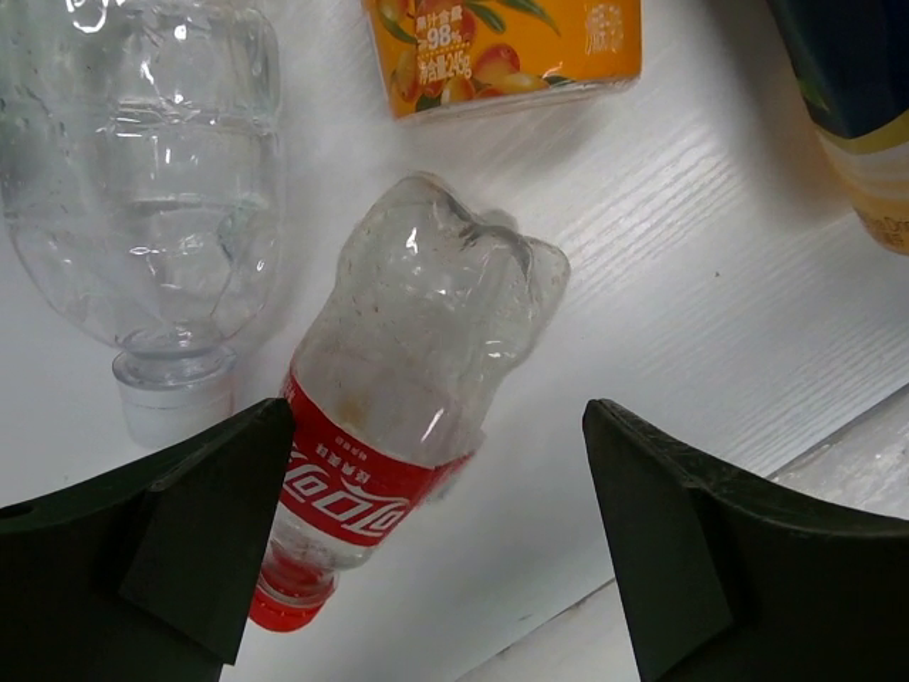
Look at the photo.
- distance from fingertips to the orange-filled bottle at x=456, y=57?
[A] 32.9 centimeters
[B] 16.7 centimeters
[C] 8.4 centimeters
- C
